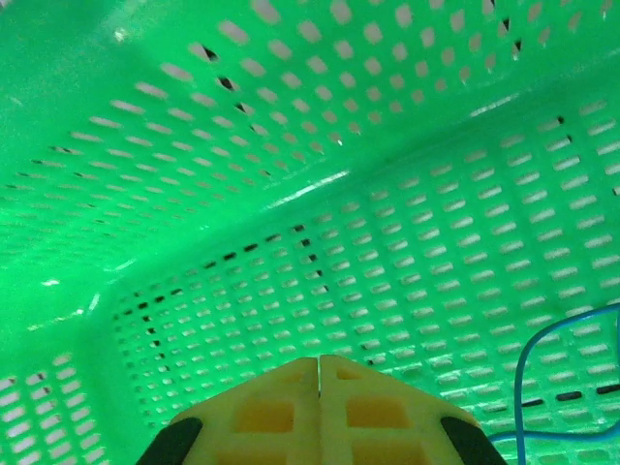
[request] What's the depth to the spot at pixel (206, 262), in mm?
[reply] 168 mm
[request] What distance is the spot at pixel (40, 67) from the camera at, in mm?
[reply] 71 mm
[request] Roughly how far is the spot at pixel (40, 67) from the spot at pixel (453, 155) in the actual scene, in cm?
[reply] 11.3 cm
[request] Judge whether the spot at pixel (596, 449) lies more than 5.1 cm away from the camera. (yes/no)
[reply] yes
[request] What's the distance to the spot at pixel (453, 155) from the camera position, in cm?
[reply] 12.6 cm
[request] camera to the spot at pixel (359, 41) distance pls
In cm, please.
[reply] 8.7 cm
